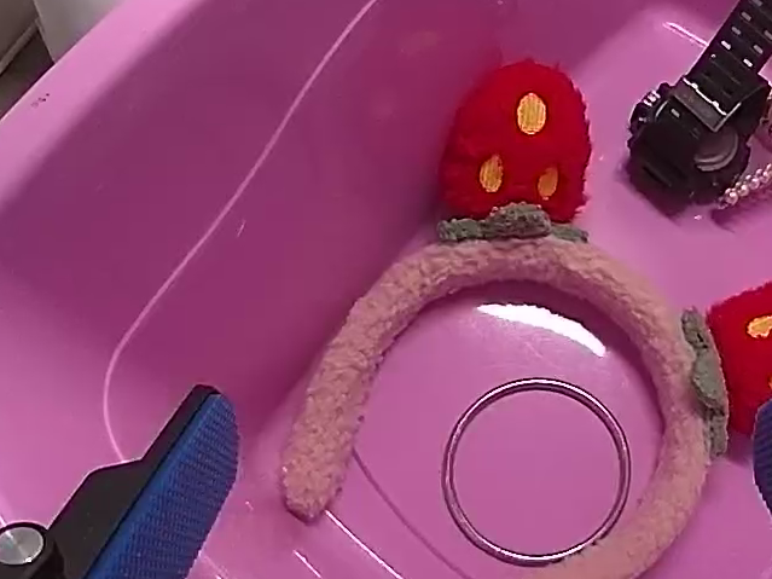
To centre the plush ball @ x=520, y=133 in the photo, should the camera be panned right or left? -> Right.
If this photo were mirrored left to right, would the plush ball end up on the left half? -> Yes.
